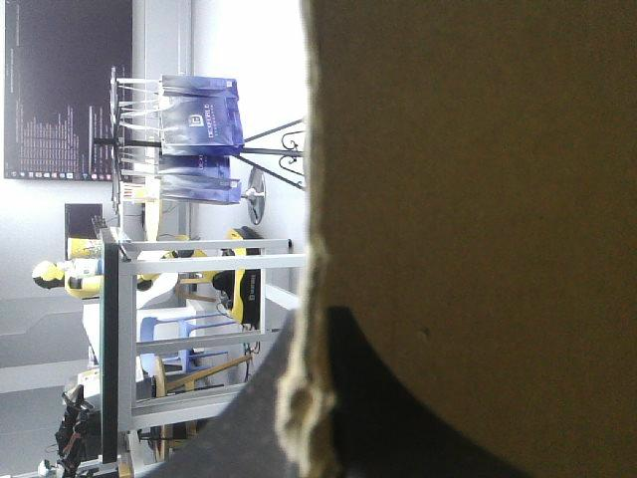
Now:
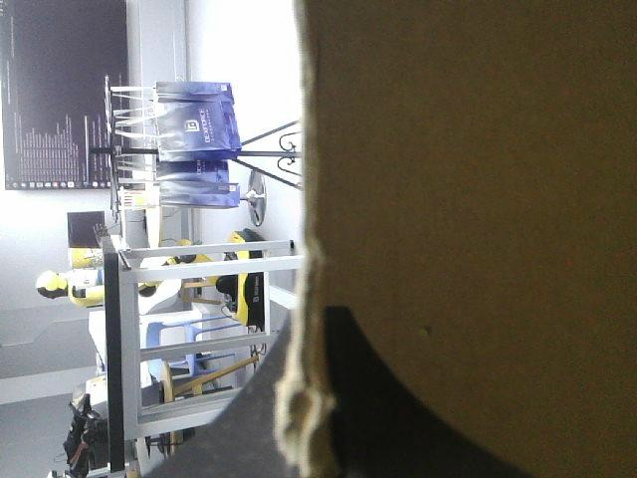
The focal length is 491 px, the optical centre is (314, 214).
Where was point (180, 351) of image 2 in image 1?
[174, 346]
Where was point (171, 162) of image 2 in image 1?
[174, 156]
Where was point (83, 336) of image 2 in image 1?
[76, 328]
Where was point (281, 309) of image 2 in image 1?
[276, 307]
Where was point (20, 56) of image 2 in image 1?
[24, 45]
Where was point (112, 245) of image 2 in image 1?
[112, 236]
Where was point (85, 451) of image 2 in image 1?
[78, 441]
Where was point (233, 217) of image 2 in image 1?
[231, 214]
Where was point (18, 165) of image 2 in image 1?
[18, 154]
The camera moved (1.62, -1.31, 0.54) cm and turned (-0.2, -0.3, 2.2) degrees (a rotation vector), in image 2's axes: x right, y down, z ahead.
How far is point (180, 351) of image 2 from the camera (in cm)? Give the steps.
Match in image 1: (174, 346)
Lens distortion: small
Corrected for the turn = (174, 346) rotated by (0.2, 0.3, -2.2) degrees = (182, 349)
Parallax in x = 182 - 180 = 2 px, too small to triangulate
Depth by eye ≈ 331.7 cm
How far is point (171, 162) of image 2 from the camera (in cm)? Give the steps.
Match in image 1: (174, 156)
Lens distortion: small
Corrected for the turn = (174, 156) rotated by (0.2, 0.3, -2.2) degrees = (175, 160)
Parallax in x = 175 - 171 = 4 px, too small to triangulate
Depth by eye ≈ 247.4 cm
